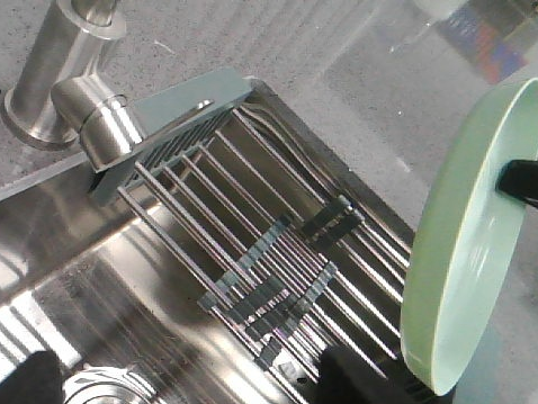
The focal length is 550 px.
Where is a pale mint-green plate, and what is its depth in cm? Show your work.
Location: (445, 248)
Endpoints: (421, 379), (515, 83)
Apparent span = sqrt((515 - 421)^2 + (379 - 83)^2) = 311 px
Physical span ≈ 15.4 cm
Depth = focal length * physical span / apparent span = 550 * 15.4 / 311 = 27.2 cm
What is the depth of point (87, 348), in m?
0.51
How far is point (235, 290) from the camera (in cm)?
46.9
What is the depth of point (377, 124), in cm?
70.8
